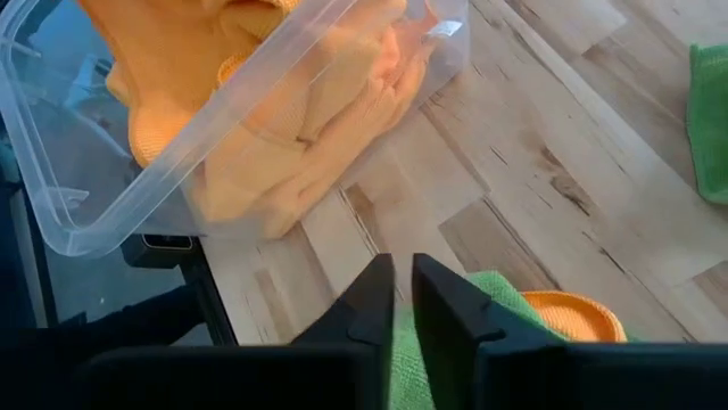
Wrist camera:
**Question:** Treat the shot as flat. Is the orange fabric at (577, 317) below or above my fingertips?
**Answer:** below

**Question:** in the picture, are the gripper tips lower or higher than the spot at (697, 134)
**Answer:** lower

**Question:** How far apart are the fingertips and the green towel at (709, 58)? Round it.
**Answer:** 8 inches

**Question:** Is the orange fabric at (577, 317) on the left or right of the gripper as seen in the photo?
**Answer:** right

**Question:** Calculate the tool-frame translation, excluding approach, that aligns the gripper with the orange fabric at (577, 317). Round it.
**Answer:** right: 4 inches; down: 3 inches

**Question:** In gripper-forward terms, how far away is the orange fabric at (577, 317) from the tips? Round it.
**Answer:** 3 inches

